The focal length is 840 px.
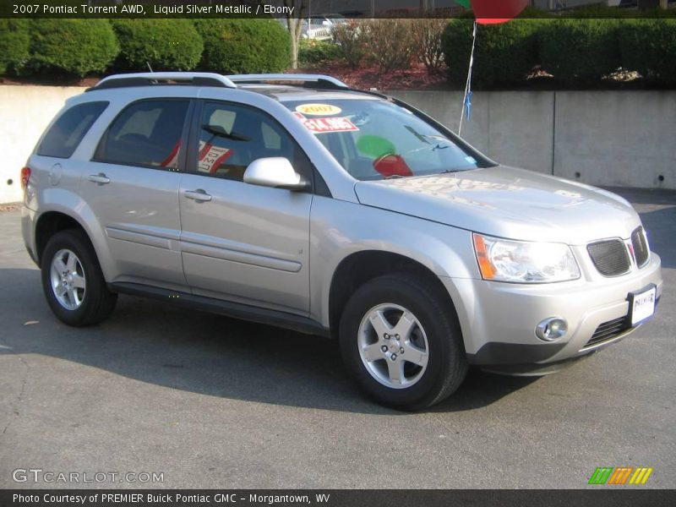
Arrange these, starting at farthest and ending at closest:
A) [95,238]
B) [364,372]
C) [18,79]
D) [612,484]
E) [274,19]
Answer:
[274,19]
[18,79]
[95,238]
[364,372]
[612,484]

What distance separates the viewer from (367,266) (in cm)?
498

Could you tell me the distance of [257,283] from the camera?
17.4ft

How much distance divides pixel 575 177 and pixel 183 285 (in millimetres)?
10505

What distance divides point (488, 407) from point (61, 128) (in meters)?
3.98

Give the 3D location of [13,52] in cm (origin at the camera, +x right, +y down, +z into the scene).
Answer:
(-499, -308, 1296)

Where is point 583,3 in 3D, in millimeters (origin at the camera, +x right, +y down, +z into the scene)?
(7855, -7991, 26984)

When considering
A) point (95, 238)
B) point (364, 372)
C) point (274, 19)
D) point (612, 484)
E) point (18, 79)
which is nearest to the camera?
point (612, 484)

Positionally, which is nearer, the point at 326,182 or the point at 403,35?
the point at 326,182

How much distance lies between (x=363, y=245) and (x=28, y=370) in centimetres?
249

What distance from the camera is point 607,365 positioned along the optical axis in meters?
5.54

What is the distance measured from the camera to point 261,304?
5375mm

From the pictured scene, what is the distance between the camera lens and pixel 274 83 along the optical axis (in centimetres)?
656

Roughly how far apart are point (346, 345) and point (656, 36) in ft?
35.0

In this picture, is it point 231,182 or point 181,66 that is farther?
point 181,66

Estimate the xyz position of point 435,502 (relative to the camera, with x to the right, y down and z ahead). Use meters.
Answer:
(0.43, 1.11, 3.76)

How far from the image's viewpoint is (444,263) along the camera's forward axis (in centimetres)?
443

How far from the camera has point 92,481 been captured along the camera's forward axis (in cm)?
398

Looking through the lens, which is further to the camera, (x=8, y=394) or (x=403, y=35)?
(x=403, y=35)

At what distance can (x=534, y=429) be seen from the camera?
4.52m

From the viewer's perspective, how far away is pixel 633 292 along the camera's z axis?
15.3ft

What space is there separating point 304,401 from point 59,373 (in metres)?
1.72

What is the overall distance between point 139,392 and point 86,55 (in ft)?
32.9
